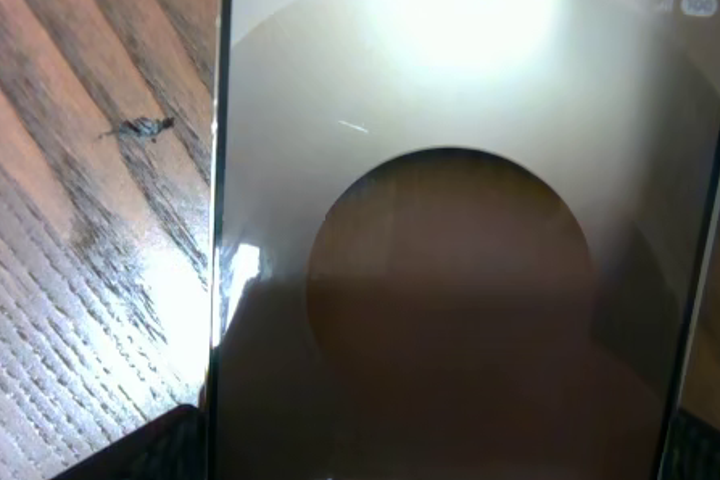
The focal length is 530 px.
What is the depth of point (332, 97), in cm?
8.1
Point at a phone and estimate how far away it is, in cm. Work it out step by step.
Position in the image: (477, 110)
Opposite edges: (212, 245), (705, 261)
Apparent span = sqrt((705 - 212)^2 + (261 - 245)^2) = 493 px
Physical span: about 8.2 cm
Depth = focal length * physical span / apparent span = 530 * 8.2 / 493 = 8.8 cm
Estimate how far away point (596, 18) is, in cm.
7.9
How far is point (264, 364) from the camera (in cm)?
9.0
